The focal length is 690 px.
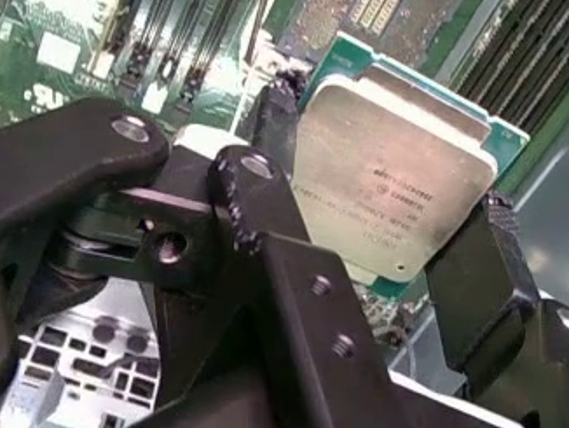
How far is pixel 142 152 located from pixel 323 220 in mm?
58

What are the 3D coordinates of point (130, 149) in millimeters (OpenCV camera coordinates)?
(-22, -9, 102)

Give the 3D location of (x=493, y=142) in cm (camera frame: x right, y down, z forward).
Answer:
(4.5, -1.6, 14.7)

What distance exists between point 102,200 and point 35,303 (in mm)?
18

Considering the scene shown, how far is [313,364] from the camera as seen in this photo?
0.074 meters

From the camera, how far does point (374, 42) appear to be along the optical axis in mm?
249

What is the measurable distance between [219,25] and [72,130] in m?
0.159

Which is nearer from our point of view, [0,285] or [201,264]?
[0,285]

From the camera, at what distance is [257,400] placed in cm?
7.6

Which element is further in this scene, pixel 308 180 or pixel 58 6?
pixel 58 6

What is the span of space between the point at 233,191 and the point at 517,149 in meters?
0.074

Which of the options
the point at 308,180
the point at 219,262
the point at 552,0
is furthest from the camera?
the point at 552,0

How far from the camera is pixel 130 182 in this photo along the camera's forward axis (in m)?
0.102

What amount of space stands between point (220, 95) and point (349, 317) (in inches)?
7.55

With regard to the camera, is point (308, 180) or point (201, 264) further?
point (308, 180)

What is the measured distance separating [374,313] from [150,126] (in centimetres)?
22.9

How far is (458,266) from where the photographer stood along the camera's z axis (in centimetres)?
14.6

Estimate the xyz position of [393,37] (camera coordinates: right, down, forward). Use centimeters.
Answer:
(4.0, -6.4, 24.8)

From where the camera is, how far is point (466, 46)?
250 millimetres

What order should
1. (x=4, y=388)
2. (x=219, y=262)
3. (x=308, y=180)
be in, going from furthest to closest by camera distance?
(x=308, y=180), (x=219, y=262), (x=4, y=388)

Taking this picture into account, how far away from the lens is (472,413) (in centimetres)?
9.2

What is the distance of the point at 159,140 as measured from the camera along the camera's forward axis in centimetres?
10.7

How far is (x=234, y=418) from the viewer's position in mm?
73
